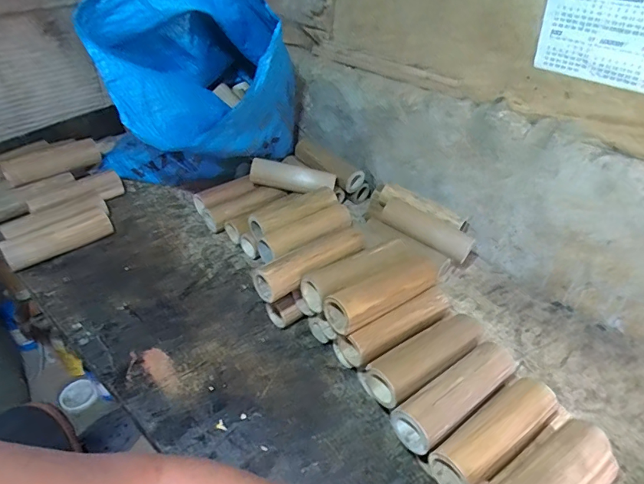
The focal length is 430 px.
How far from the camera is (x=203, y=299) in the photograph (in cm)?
75.4

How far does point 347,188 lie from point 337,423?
1.740 feet

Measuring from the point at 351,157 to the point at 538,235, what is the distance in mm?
459

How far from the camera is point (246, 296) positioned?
758 millimetres

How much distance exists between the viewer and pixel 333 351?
0.67 meters

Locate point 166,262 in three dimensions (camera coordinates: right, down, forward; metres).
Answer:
(-0.296, 0.039, 0.819)

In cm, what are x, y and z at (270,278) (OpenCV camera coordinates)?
(-7.2, 5.1, 60.6)

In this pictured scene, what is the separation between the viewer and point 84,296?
74.8cm

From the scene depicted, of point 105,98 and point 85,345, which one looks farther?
point 105,98

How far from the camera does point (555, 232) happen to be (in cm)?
79.2

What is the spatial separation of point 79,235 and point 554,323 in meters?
0.89

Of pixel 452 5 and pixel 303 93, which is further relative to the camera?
pixel 303 93

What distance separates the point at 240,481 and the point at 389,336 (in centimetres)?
31.8

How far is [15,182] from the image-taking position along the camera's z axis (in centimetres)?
86.3

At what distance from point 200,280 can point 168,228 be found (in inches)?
6.81

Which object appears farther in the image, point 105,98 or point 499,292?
point 105,98

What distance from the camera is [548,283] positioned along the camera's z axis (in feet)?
2.76

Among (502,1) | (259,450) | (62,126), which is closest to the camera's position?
(259,450)

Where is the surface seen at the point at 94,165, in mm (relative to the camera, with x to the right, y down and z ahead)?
(-498, -167, 945)

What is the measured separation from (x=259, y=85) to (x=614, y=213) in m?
0.63

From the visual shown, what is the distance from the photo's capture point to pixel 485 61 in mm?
812

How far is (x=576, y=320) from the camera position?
795mm

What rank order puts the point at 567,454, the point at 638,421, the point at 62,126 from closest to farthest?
the point at 567,454
the point at 638,421
the point at 62,126
